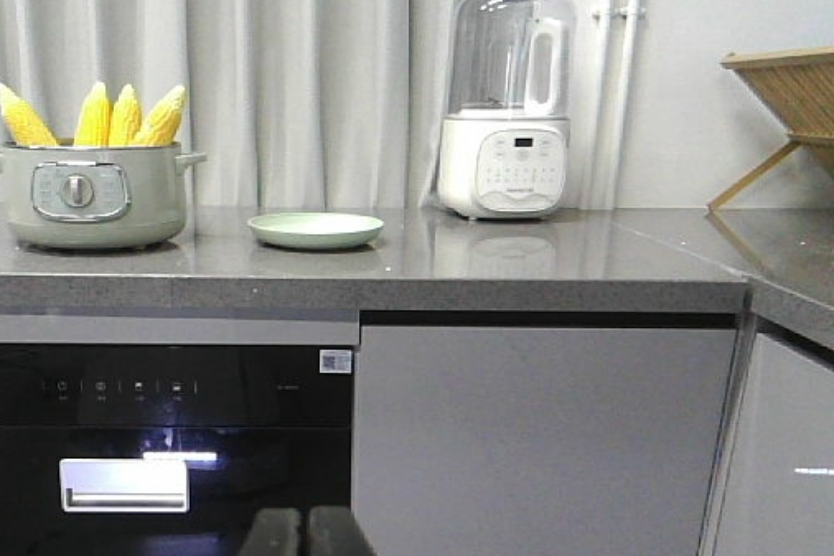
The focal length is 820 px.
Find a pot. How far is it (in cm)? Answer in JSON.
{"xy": [73, 198], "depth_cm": 101.8}
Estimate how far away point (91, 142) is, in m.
1.180
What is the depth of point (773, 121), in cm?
151.9
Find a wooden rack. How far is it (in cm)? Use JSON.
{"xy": [791, 83], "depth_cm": 128.9}
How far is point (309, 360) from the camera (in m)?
1.036
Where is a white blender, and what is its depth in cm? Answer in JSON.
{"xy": [506, 126], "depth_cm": 132.7}
